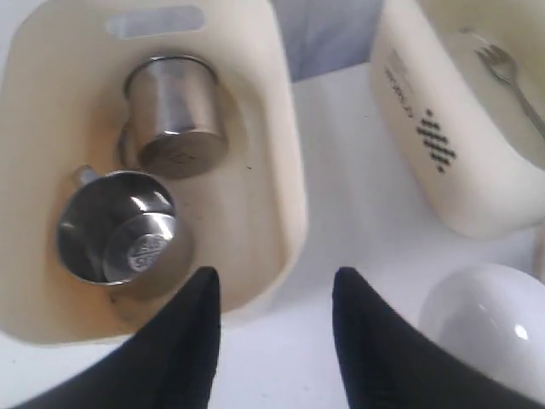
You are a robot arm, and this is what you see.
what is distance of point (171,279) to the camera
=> approximately 13.5in
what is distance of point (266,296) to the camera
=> approximately 8.6in
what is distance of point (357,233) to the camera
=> approximately 14.7in
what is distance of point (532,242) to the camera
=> approximately 14.5in
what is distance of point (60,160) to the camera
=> approximately 12.6in
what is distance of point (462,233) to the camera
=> approximately 14.4in
